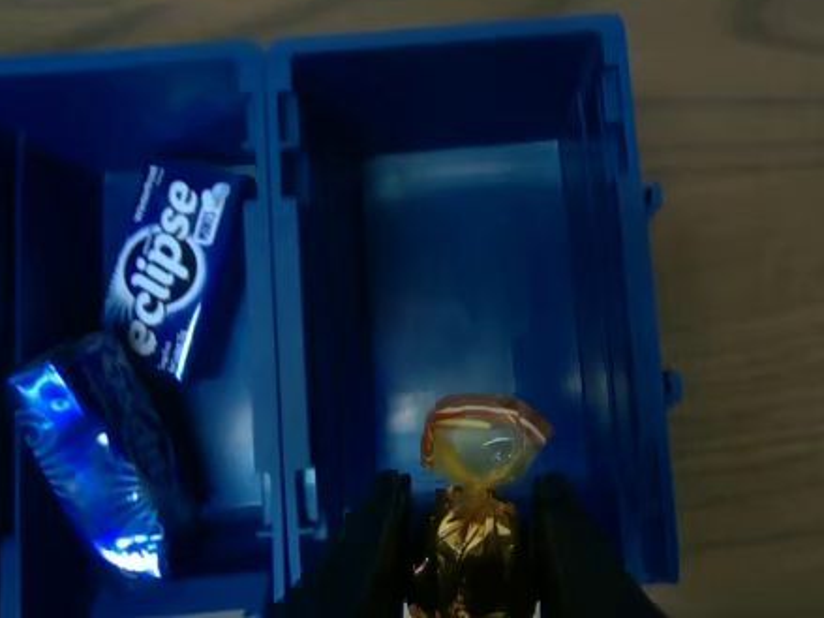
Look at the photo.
If the arm picks up objects in order from the left of the image to the right, which does it grab first, the dark blue pack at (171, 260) or the gold-wrapped candy at (485, 438)?
The dark blue pack.
Which of the dark blue pack or the gold-wrapped candy at (485, 438) sits with a smaller gap to the image's lower border?
The gold-wrapped candy.
Seen from the camera, in which direction would pushing the gold-wrapped candy at (485, 438) sideways never bring it nearer to the dark blue pack: right or left?
Right.
If the picture loses rows of pixels from its bottom, does the dark blue pack outlast the gold-wrapped candy at (485, 438)?
Yes.
If I tell someone to run a cable straight from the camera to one object, which needs less cable, the shiny blue wrapper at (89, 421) or the gold-wrapped candy at (485, 438)?
The gold-wrapped candy.
Relative to the gold-wrapped candy at (485, 438), does the shiny blue wrapper belong to the foreground or the background of the shot?
The background.
